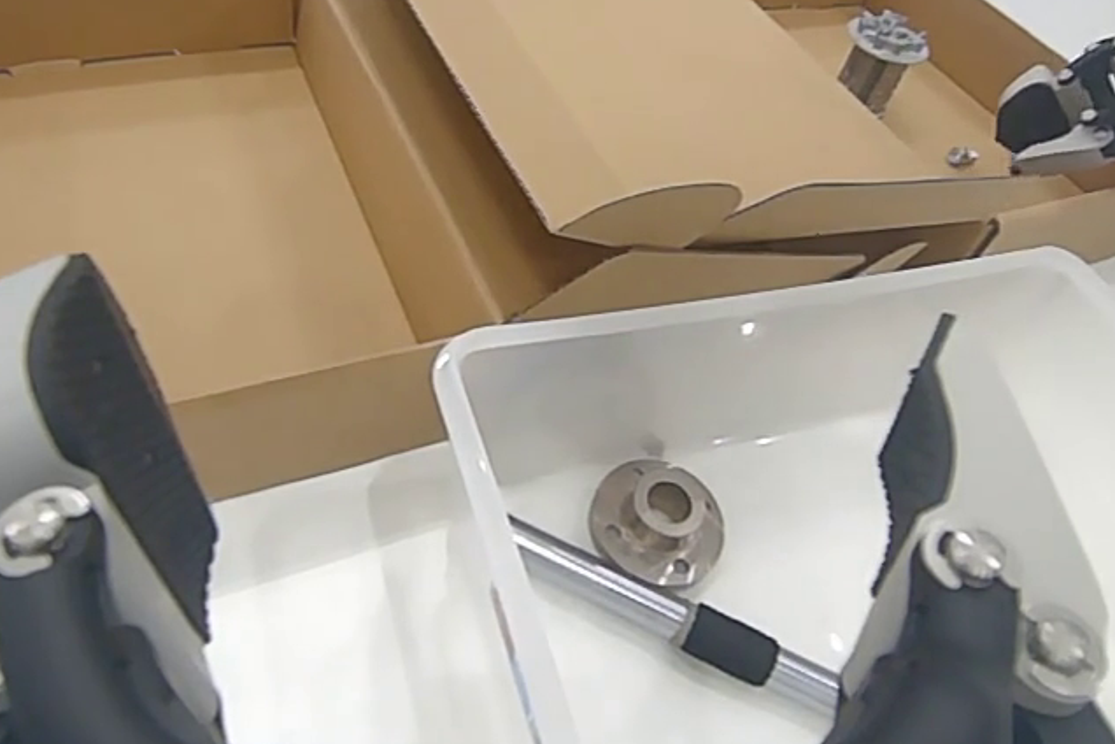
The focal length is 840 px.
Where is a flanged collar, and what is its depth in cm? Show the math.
Position in the image: (656, 513)
Opposite edges: (592, 496), (721, 548)
Size in pixels = √((721 - 592)² + (548 - 496)²) = 139 px
Actual size ≈ 5.6 cm
Depth = focal length · actual size / size in pixels = 840 · 5.6 / 139 = 33.8 cm
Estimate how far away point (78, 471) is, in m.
0.088
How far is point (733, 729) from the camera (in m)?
0.308
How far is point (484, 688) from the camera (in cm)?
30.8
